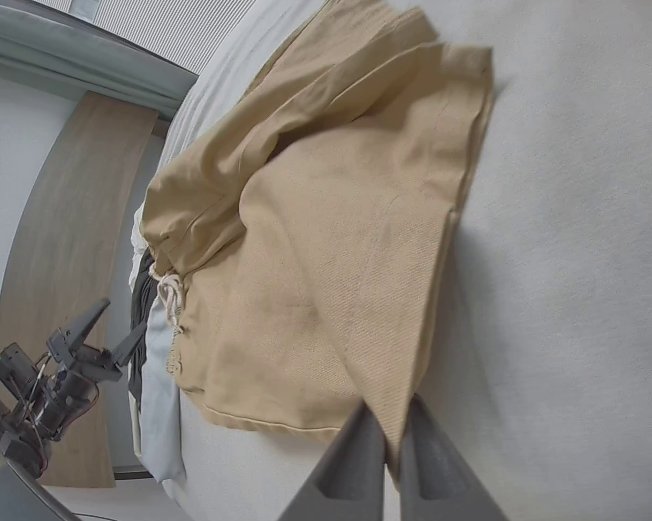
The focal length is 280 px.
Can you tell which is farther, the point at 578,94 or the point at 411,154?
the point at 411,154

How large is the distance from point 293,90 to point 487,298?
163 mm

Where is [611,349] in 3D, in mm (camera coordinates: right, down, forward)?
(86, 30, 55)

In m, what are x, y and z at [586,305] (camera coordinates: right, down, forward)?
(0.081, 0.016, 0.063)

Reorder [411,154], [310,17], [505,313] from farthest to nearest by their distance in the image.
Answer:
[310,17] → [411,154] → [505,313]

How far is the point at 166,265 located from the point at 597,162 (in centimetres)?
45.5

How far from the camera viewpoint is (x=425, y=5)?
0.446 feet

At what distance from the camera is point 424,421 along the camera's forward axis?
6.6 cm

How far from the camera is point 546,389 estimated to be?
6.9cm

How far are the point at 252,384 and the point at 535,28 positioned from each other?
224mm

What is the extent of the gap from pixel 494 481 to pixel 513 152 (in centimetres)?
13.0

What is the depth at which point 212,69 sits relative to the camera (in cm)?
80.4

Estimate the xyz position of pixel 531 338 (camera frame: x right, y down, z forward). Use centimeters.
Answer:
(6.9, 2.8, 7.6)

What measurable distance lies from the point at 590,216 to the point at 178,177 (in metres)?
0.28

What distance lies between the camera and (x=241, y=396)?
5.69 inches

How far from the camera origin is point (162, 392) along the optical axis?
41.6cm

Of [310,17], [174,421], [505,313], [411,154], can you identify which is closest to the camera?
[505,313]

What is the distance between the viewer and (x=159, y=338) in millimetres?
438

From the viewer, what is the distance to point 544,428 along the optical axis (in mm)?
67

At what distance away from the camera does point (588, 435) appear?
0.179 ft

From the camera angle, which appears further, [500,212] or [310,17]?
[310,17]

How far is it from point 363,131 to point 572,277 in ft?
0.40

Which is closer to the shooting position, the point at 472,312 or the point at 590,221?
the point at 590,221
